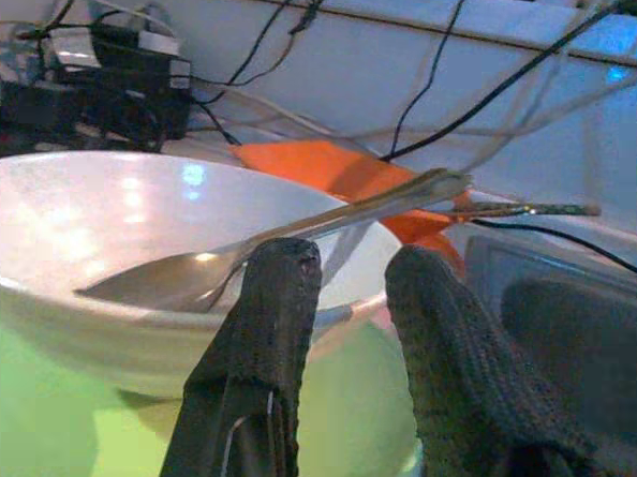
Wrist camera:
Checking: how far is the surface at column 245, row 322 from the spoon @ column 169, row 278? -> Roughly 5.4 inches in a straight line.
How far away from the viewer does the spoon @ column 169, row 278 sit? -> Its depth is about 7.7 inches.
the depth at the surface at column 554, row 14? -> Looks like 17.1 inches.
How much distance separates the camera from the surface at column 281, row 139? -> It's roughly 23.1 inches from the lens.
